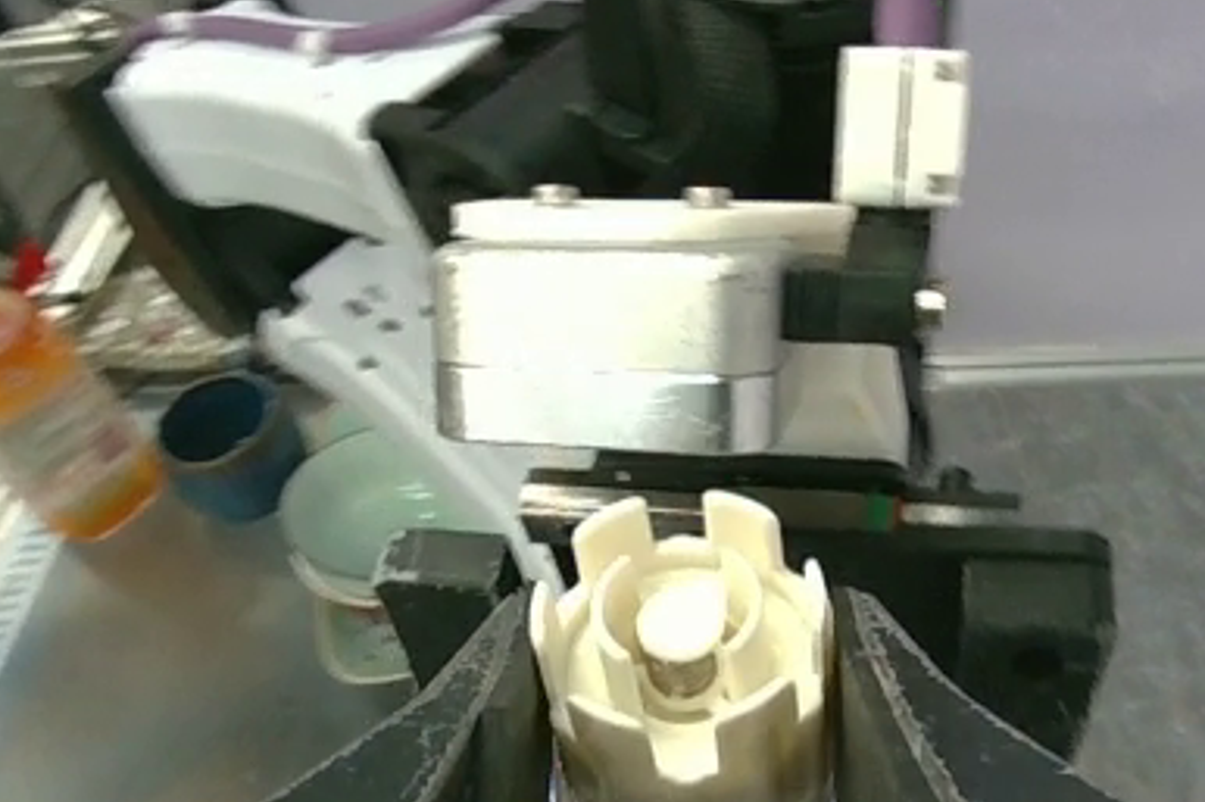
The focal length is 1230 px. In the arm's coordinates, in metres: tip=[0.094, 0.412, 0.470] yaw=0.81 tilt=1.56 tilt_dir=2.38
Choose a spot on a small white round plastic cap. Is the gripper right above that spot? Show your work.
Small white round plastic cap: at (688, 644)
Spot straight below the gripper: (696, 622)
Gap right in the image ≈ 0.003 m
Gap up in the image ≈ -0.018 m
Image right, in the arm's axes = (cos(yaw), sin(yaw)) = (cos(0.81), sin(0.81)) = (0.689, 0.724)
Image up, in the arm's axes = (-sin(yaw), cos(yaw)) = (-0.724, 0.689)
Move = gap right × image right + gap up × image up = 0.003 × (0.689, 0.724) + (-0.018) × (-0.724, 0.689) = (0.015, -0.010) m
Target = tip + move = (0.094, 0.412) + (0.015, -0.010) = (0.109, 0.402) m
Distance to move = √(0.015² + (-0.010)²) = 0.018 m
Lined up (within 0.02 m)? 0.018 < 0.02, so yes
